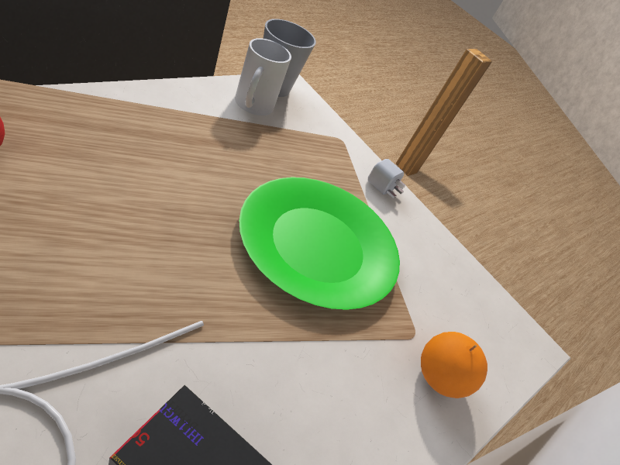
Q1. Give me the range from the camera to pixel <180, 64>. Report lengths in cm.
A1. roughly 109.0 cm

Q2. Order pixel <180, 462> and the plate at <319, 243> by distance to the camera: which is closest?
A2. pixel <180, 462>

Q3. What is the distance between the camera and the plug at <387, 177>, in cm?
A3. roughly 71.9 cm

